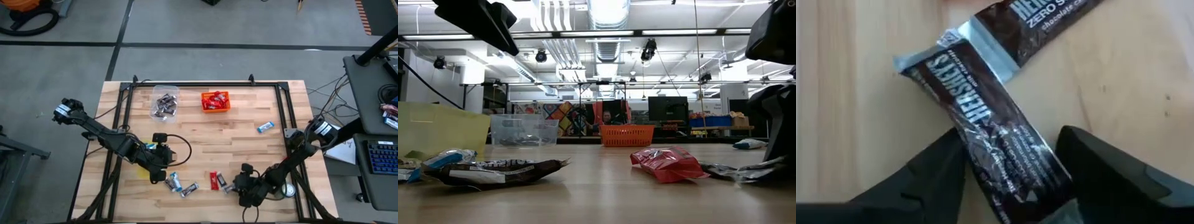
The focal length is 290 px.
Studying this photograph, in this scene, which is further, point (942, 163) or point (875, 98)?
point (875, 98)

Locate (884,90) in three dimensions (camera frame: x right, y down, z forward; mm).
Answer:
(-41, -8, 107)

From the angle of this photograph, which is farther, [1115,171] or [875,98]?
[875,98]

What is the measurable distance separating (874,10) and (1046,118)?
0.272 ft

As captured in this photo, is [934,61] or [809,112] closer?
[934,61]

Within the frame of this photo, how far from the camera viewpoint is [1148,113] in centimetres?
10.2

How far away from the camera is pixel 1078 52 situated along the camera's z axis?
0.356 ft

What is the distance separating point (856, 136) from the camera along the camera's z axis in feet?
0.351

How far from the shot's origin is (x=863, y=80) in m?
0.112

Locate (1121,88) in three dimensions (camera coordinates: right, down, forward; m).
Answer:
(0.046, -0.009, 0.105)

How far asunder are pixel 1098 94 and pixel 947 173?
6.2 centimetres

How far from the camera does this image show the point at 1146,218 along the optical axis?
0.210 ft

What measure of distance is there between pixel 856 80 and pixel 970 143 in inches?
2.32

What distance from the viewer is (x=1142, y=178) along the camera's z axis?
0.230 ft

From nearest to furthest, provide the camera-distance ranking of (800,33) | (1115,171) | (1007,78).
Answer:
(1115,171)
(1007,78)
(800,33)

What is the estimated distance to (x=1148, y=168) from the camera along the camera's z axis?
0.075 meters

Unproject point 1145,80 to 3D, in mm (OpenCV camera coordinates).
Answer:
(55, -11, 105)

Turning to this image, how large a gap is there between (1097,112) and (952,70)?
0.054 m

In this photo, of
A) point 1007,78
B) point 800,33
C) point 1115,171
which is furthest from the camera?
point 800,33

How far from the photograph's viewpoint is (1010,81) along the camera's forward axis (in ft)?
0.336

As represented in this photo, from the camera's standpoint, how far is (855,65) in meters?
0.113

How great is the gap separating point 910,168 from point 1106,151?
0.056 meters

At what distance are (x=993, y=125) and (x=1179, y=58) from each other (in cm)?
7.6
